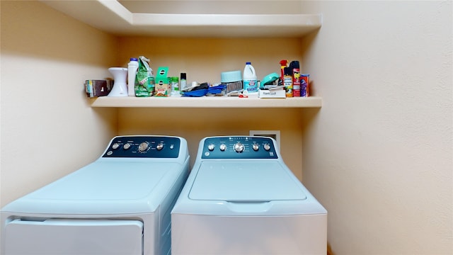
### In three-dimensional space, how far apart are the white tall bottle at 132,76 and the lid of washer at 245,183? Reply in plain English.
Between the white tall bottle at 132,76 and the lid of washer at 245,183, the distance is 1.20 metres.

### Quick one: depth of the white tall bottle at 132,76? Reply in plain English.
The depth of the white tall bottle at 132,76 is 2.01 metres.

### Estimate the distance between the camera and the spray bottle at 295,78. Reply in plain English.
The spray bottle at 295,78 lies at roughly 2.00 metres from the camera.

### What's the distance to the wooden shelf at 208,103 from the camera position? Reply in plain English.
Looking through the camera, the wooden shelf at 208,103 is about 1.93 metres away.

### how far is the spray bottle at 295,78 from the wooden shelf at 208,103 in real life
Reply in plain English.
As the crow flies, the wooden shelf at 208,103 to the spray bottle at 295,78 is 0.68 metres.

